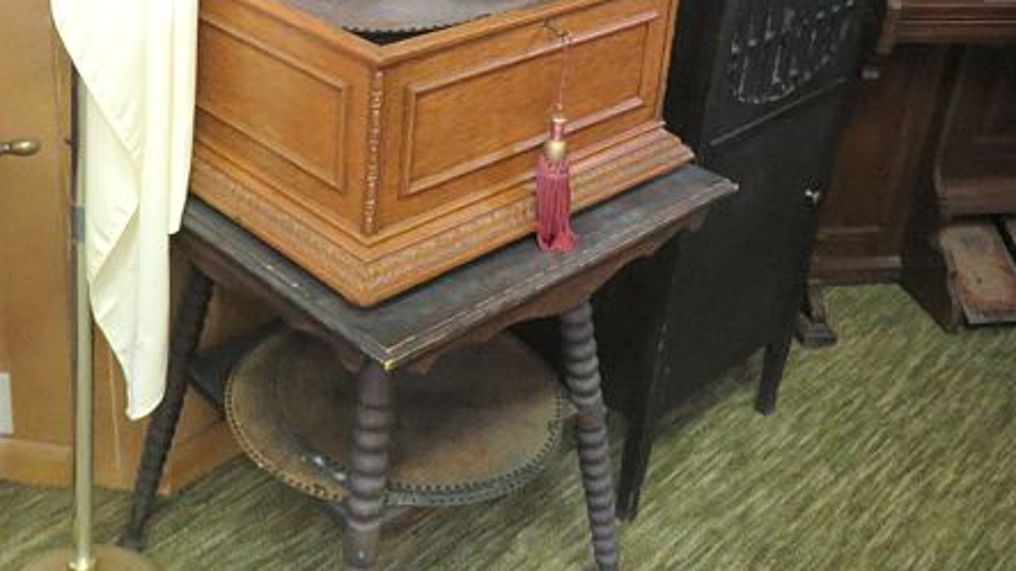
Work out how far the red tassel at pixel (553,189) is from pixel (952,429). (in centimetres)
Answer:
117.8
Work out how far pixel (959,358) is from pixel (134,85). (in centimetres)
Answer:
171.6
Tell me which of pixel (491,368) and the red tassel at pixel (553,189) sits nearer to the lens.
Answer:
red tassel at pixel (553,189)
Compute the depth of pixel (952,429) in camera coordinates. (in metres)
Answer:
2.513
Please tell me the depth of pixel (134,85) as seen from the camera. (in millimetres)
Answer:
1627
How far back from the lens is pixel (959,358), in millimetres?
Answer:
2723
